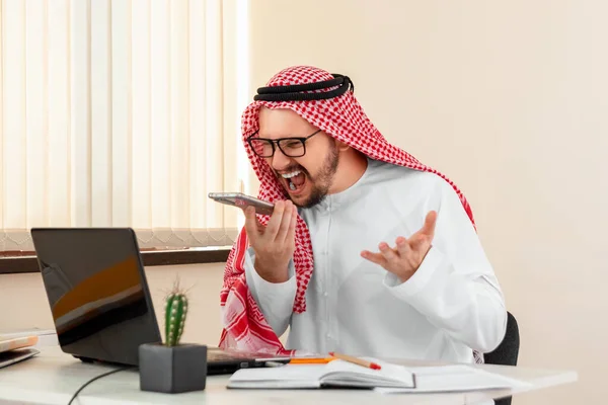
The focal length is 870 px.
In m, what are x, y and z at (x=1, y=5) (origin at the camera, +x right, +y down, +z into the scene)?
(-1.01, -0.66, 2.90)

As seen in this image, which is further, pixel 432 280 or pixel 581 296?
pixel 581 296

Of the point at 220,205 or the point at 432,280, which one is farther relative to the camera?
the point at 220,205

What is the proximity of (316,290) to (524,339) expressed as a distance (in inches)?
69.3

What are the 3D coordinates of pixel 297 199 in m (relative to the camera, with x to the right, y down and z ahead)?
(-0.02, -0.01, 2.39)

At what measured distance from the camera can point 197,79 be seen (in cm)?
362

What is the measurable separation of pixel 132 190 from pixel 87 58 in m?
0.53

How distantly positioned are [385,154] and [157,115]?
1.37 metres

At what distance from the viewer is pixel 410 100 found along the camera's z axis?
13.0 ft

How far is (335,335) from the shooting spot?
2.32 m

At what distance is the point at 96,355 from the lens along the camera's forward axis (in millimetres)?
1679

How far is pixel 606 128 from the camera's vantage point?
3658 millimetres

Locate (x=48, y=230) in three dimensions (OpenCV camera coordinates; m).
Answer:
(-0.50, 0.05, 1.70)

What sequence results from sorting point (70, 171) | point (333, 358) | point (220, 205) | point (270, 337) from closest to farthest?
1. point (333, 358)
2. point (270, 337)
3. point (70, 171)
4. point (220, 205)

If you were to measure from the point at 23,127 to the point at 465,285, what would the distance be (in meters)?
1.68

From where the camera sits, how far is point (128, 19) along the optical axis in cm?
334

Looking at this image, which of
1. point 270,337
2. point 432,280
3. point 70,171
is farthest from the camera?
point 70,171

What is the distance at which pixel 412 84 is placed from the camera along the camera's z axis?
396 cm

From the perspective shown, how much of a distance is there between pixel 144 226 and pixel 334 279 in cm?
124

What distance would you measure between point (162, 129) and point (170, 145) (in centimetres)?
8

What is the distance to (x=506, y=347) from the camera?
2.30m

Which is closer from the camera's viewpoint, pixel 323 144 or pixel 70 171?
pixel 323 144

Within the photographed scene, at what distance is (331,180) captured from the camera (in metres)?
2.38
